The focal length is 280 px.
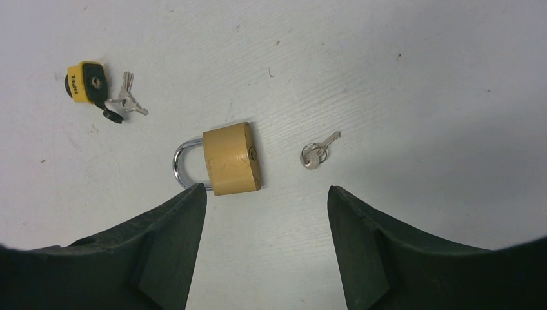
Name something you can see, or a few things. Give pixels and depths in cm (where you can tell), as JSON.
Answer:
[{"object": "ring", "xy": [315, 154]}, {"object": "steel shackle", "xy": [176, 163], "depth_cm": 31.1}]

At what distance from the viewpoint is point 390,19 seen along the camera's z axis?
22.3 cm

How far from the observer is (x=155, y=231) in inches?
3.25

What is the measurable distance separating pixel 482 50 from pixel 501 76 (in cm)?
2.4

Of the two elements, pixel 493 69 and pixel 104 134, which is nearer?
pixel 493 69

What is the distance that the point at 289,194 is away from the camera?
270 mm

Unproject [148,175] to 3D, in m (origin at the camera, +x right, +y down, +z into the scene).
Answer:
(-0.149, 0.026, 0.336)

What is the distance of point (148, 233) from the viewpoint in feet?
0.264

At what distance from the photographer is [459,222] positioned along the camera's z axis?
0.719ft

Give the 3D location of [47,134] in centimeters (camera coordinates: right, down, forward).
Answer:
(-32.5, -3.0, 40.1)

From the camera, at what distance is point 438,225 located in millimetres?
225

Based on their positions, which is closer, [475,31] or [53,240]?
[475,31]

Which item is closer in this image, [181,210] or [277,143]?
[181,210]

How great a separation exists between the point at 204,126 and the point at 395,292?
0.260 metres

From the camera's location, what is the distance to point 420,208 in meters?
0.229

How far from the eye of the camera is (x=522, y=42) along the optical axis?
19.4 cm

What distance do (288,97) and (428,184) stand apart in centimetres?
14.0

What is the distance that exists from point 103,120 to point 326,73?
287 mm
